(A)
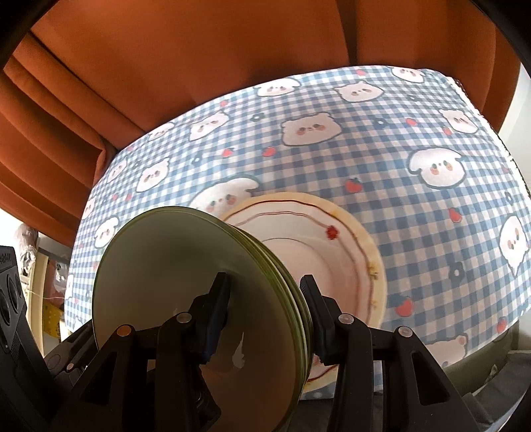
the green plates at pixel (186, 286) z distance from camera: 12.1 cm
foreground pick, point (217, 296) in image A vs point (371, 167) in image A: point (217, 296) in image A
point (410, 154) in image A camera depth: 23.2 cm
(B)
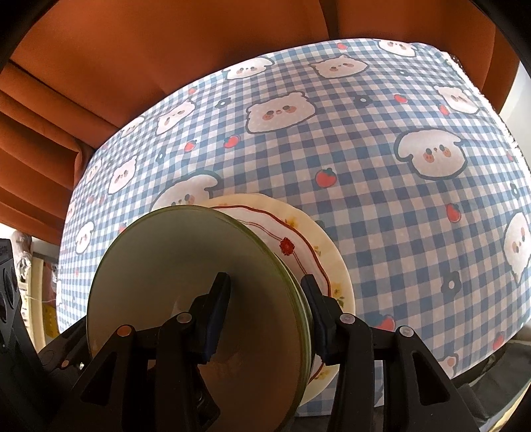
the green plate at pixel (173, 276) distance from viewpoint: 12.2 cm
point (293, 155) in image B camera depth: 22.8 cm
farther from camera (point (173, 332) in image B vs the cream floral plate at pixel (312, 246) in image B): the cream floral plate at pixel (312, 246) in image B
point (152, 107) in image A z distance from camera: 42.8 cm
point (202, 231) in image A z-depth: 9.5 cm
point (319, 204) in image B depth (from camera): 20.1 cm
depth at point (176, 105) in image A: 44.5 cm
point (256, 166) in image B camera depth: 23.9 cm
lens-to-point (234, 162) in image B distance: 25.1 cm
